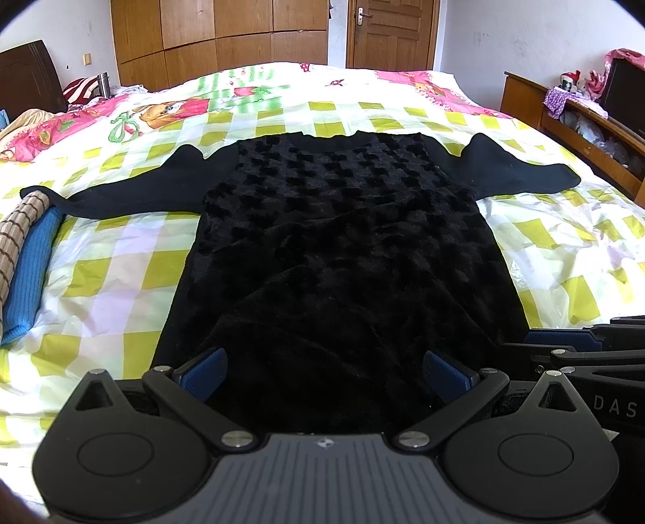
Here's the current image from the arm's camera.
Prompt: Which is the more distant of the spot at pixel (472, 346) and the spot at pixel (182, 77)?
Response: the spot at pixel (182, 77)

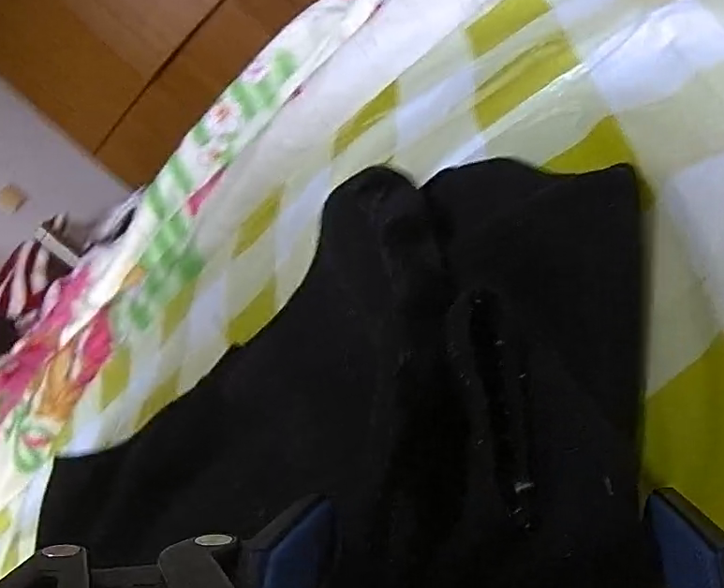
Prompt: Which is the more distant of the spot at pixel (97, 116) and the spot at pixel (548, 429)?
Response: the spot at pixel (97, 116)

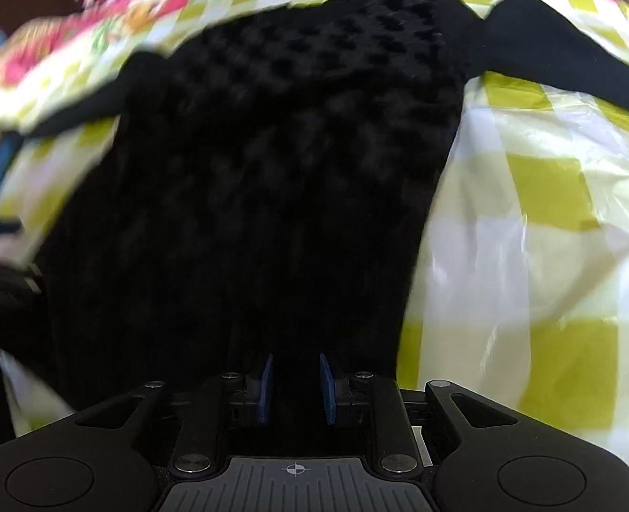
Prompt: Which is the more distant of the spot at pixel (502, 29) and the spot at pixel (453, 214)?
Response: the spot at pixel (502, 29)

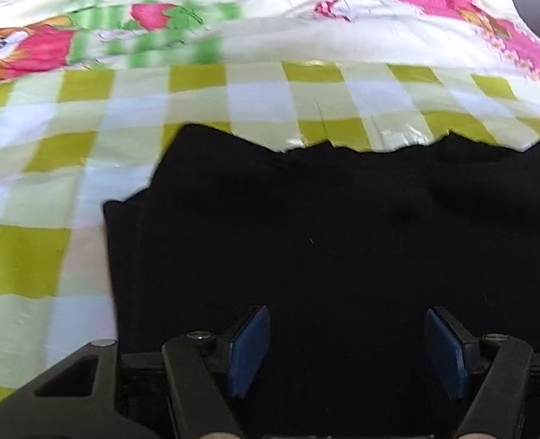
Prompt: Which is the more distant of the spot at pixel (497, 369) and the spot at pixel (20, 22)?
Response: the spot at pixel (20, 22)

